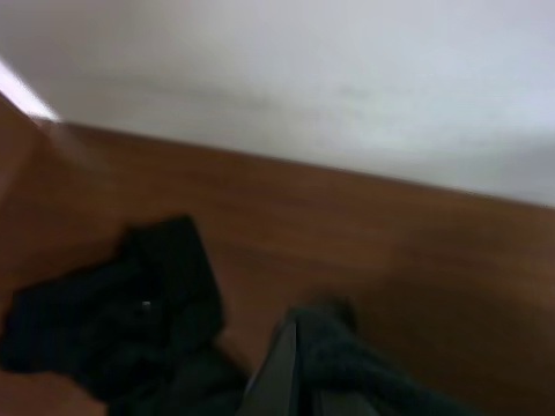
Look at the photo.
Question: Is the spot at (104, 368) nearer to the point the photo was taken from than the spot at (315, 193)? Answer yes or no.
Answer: Yes

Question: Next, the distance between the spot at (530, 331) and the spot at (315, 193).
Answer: The segment joining the spot at (530, 331) and the spot at (315, 193) has a length of 0.344 meters.

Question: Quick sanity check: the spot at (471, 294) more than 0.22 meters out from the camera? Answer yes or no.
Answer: Yes

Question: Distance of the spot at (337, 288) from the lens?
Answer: The camera sees the spot at (337, 288) at a depth of 0.506 meters.

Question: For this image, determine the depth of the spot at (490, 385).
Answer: The spot at (490, 385) is at a depth of 0.433 meters.

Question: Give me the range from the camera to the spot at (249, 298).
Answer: The spot at (249, 298) is at a depth of 0.513 meters.

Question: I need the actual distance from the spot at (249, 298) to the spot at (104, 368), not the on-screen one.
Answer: The straight-line distance between the spot at (249, 298) and the spot at (104, 368) is 0.183 meters.

